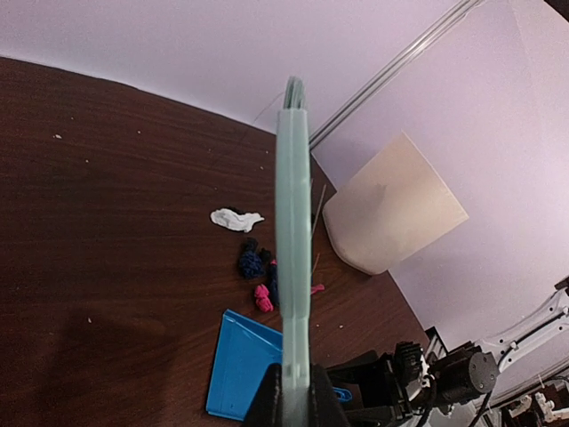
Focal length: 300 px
So how far away from us is the point at (85,51) in this picture? (Unit: cm) Number only.
36.4
Depth estimate for the point at (475,245), please. (Unit: cm) Number only.
71.7
Let me know the depth of the point at (260,166). (Unit: cm) Number only.
62.7
The point at (528,156) farther than the point at (145,139) by? (Unit: cm) Number only.
21.5
Tell me if the point at (142,381) is nearer to the camera than 35 cm.
yes
